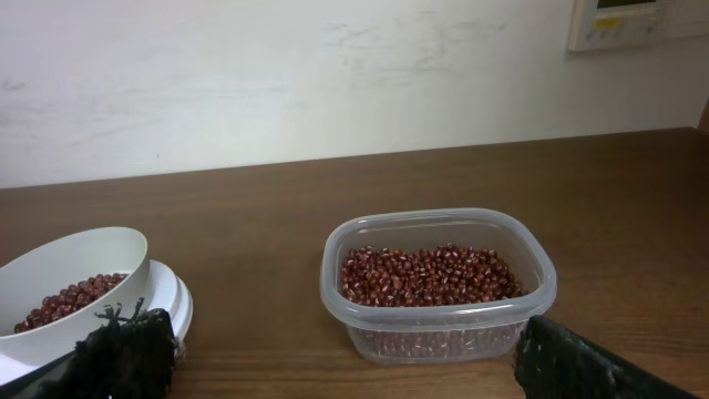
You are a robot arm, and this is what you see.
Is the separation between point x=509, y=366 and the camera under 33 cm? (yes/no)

yes

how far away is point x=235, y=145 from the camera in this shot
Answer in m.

Approximately 0.619 m.

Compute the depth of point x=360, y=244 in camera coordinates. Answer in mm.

Maybe 314 mm.

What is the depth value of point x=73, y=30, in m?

0.531 m, roughly.

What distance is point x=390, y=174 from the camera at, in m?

0.554 m or so.

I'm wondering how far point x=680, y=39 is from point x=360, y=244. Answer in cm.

Just about 60.7 cm.

